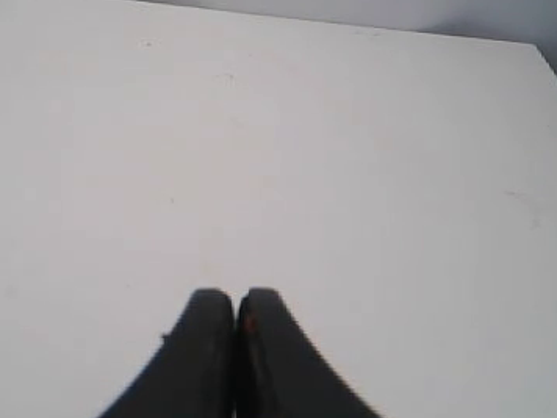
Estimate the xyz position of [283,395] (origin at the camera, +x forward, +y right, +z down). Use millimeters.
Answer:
(85, 1, 20)

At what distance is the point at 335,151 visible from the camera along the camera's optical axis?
1.676 ft

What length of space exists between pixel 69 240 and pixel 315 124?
0.678 feet

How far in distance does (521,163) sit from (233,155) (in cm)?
19.7

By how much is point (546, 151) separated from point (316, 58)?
0.618 feet

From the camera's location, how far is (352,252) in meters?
0.43

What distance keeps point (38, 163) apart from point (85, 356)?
15.4 cm

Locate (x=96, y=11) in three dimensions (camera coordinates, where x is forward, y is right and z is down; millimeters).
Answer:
(640, -155, -167)

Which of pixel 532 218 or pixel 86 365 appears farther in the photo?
pixel 532 218

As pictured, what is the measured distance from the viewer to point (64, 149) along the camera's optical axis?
46.4cm

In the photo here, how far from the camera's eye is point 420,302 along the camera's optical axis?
0.40 m

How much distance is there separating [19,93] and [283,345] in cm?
46.0

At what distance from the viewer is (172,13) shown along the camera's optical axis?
659mm

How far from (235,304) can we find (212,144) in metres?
0.16

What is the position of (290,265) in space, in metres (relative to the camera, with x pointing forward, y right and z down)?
(0.410, 0.006, 0.030)

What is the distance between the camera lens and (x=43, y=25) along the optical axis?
1.978 ft

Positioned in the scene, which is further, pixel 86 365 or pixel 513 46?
pixel 513 46

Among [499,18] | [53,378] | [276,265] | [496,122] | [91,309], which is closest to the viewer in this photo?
[53,378]

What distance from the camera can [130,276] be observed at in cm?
38.3

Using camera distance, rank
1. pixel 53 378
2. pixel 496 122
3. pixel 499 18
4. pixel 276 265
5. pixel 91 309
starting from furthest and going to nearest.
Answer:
pixel 499 18 > pixel 496 122 > pixel 276 265 > pixel 91 309 > pixel 53 378

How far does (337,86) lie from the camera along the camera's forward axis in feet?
1.93

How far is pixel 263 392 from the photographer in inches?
3.43

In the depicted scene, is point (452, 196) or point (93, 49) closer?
point (452, 196)
